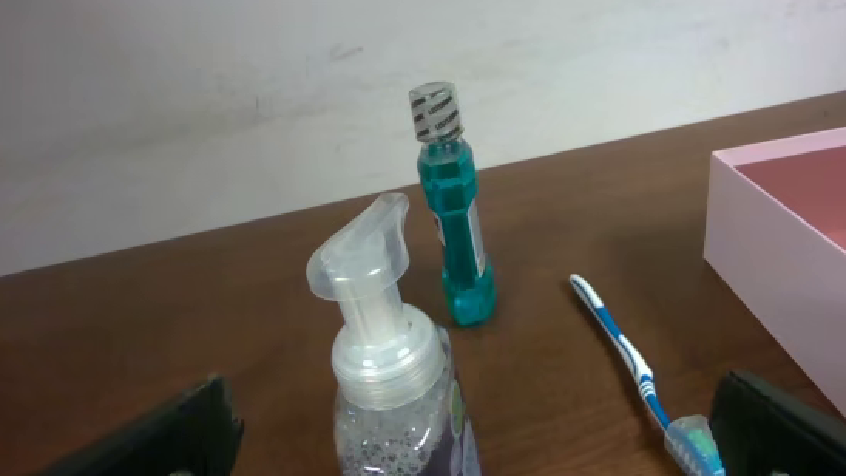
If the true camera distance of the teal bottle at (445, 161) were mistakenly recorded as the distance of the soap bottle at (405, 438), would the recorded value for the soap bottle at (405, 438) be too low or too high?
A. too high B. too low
A
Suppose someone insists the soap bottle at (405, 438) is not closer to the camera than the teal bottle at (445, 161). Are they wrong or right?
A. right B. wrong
B
